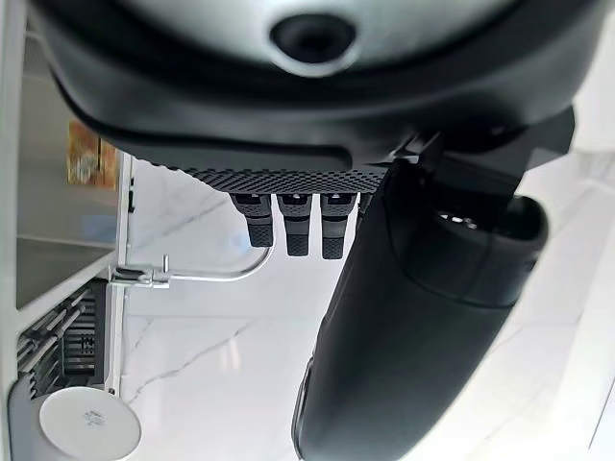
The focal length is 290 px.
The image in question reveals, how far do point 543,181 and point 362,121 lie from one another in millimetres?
945

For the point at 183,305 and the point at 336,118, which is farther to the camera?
the point at 183,305

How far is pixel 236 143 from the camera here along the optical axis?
0.201 ft

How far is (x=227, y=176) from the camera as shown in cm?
9.4

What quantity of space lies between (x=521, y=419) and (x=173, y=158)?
50.77 inches

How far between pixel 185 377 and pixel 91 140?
0.595 meters

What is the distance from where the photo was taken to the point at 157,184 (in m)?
0.658

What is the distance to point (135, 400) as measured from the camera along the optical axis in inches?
28.67

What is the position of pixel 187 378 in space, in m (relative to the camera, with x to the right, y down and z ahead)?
(-0.354, 0.357, 0.770)

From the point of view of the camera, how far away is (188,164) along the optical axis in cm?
7.2

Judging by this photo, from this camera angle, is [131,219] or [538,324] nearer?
[131,219]

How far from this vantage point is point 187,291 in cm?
73.0

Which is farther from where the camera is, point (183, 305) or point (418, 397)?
point (183, 305)

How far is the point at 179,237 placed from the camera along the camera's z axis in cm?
69.7

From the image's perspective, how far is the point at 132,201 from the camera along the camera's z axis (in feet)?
2.115

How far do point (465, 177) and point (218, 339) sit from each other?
2.743 feet

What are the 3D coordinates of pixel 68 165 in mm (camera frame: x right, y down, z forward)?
(-441, -136, 505)
